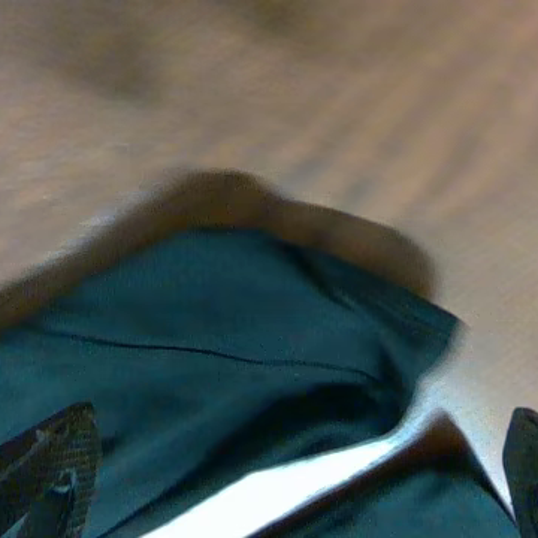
Please estimate the fingertips' distance from the black cloth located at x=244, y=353. (Unit: centimeters) Number only.
10.7
